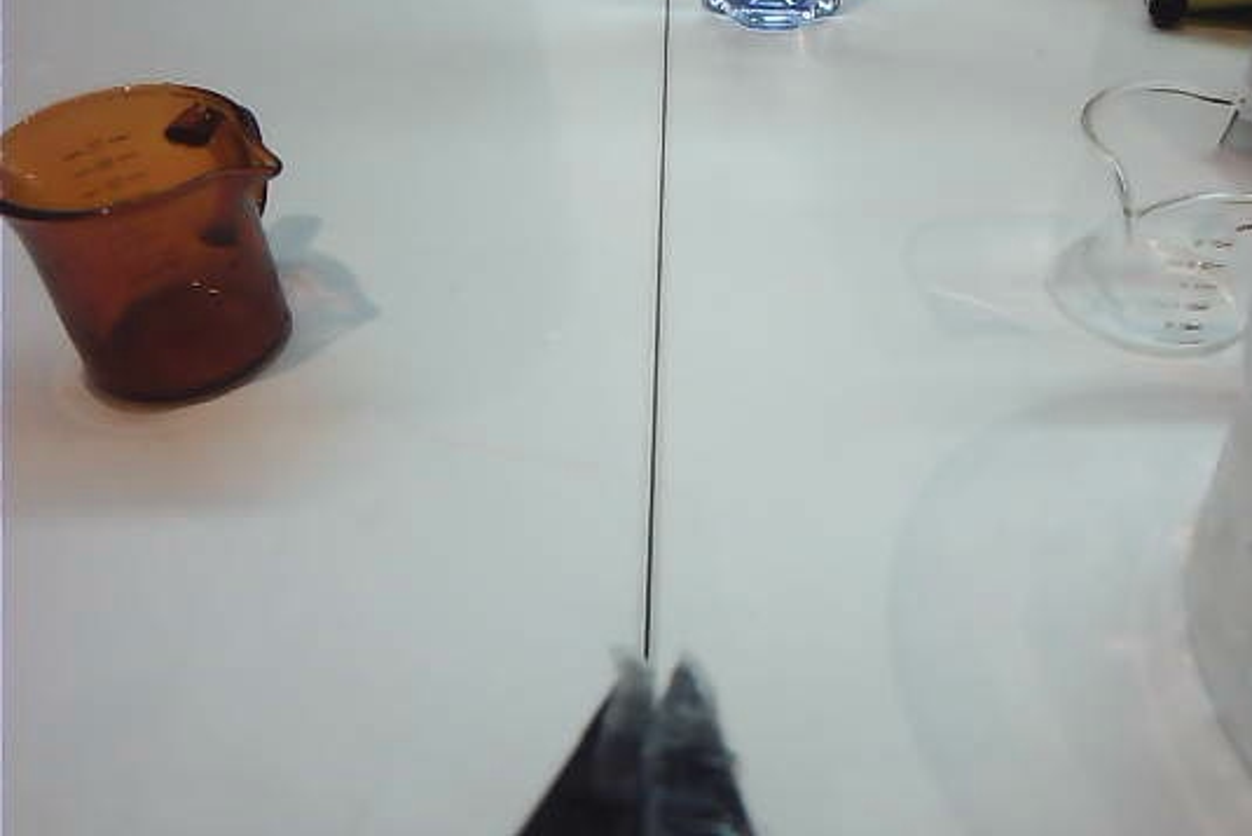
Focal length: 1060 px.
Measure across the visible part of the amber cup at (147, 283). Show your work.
Real size ≈ 8.2 cm
Edges: (133, 84), (157, 406)
Size in pixels = sqrt((157 - 133)^2 + (406 - 84)^2) = 323 px
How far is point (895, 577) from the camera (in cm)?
23.7
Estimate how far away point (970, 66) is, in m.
0.430
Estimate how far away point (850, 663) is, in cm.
21.9
